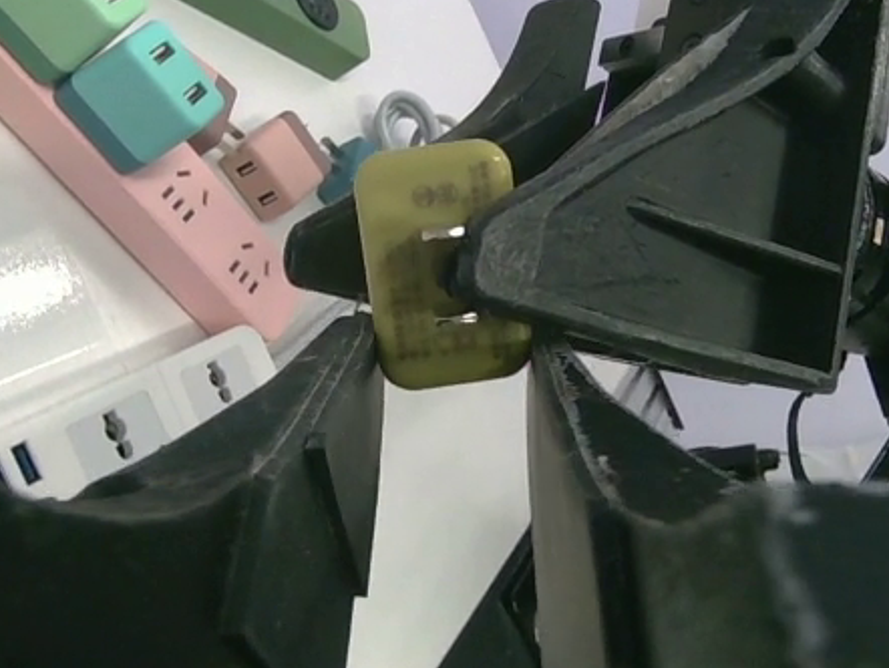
Question: If you crop this photo a little at a time from the top edge, which of the teal plug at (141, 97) or the white power strip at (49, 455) gets cut off first?
Answer: the teal plug

Question: If you index the photo as a matrix with rows counted from the top, does the white power strip sit in an earlier row than the teal plug?
Answer: no

Question: The white power strip lands on which side, right or left, if the image is flipped top-to-bottom?
Answer: left

Question: Hit the white power strip sideways toward the farthest side edge of the frame. Which way is that, right or left?
Answer: right

